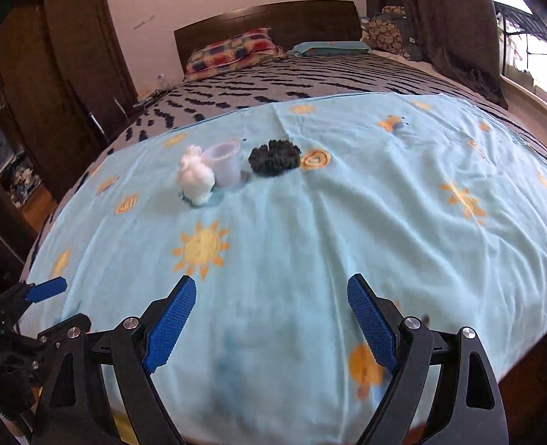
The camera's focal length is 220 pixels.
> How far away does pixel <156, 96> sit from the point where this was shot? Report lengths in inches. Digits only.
54
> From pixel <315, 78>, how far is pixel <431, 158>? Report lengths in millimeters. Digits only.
568
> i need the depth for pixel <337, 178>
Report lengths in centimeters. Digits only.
22
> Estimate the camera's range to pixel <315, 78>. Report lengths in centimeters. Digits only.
62
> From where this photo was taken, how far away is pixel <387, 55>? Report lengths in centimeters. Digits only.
106
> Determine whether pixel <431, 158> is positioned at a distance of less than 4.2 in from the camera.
nope
